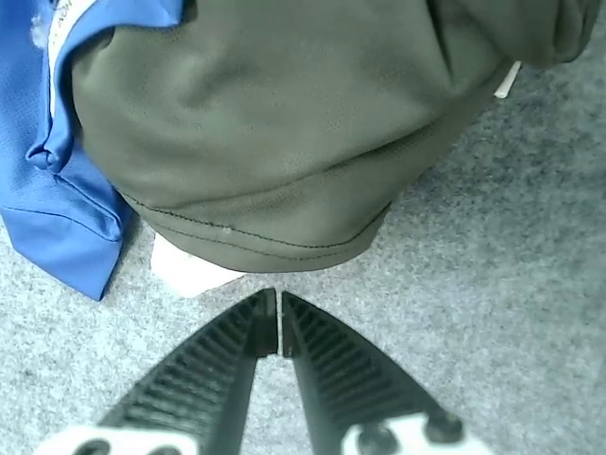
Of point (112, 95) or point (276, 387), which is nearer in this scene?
point (112, 95)

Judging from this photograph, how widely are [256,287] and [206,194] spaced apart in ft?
0.18

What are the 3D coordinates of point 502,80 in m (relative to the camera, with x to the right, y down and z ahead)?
(0.068, -0.047, 0.140)

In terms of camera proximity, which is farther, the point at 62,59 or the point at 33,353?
the point at 33,353

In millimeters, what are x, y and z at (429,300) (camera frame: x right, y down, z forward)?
(57, 32, 180)

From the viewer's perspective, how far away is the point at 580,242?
0.17 m

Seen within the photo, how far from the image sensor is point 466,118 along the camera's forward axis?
14.7 centimetres

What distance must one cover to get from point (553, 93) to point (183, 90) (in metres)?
0.13

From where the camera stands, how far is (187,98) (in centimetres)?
14.3

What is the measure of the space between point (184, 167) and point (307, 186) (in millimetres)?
45

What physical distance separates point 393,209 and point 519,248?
5.1cm

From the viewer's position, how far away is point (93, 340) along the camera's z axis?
22.2cm

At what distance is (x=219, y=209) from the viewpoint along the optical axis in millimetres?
167

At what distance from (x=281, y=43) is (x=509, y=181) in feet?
0.34

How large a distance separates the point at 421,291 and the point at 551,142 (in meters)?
0.07

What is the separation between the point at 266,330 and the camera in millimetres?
119

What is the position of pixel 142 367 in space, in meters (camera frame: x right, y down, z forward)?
(-0.076, 0.073, 0.218)

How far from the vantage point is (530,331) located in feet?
0.57

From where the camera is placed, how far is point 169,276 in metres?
0.19

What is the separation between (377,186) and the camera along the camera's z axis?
15.3cm
